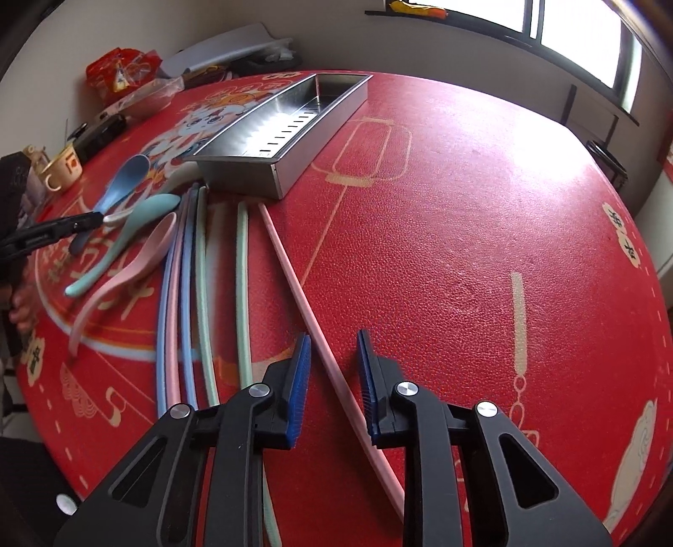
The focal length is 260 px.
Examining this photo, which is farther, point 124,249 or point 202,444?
point 124,249

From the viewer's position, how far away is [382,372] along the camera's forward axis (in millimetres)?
88

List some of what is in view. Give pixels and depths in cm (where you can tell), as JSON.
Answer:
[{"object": "table", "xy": [483, 210], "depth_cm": 17.9}, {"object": "small mug", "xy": [63, 170]}, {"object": "pink chopstick", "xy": [306, 303], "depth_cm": 13.9}, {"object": "tray", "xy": [286, 122], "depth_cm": 28.2}]

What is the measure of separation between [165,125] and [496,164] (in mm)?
564

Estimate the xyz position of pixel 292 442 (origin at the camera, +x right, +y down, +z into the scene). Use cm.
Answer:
(-1.1, 4.7, 6.5)

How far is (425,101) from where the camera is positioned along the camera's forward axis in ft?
1.065

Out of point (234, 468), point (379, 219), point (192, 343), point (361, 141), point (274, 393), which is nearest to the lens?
point (234, 468)

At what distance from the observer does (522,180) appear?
20.6 cm

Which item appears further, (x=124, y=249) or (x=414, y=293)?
(x=124, y=249)

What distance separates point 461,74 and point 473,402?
4.381 ft

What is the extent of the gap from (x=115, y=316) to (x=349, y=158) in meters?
0.242

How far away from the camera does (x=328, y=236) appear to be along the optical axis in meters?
0.171

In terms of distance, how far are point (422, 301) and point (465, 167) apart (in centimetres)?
16.3

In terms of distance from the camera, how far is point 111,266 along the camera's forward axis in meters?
0.174

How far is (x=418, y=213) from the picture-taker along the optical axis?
179mm

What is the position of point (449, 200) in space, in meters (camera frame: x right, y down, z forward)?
(0.094, -0.064, 0.187)

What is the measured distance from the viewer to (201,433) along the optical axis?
0.061 m

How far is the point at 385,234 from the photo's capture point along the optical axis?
0.169m
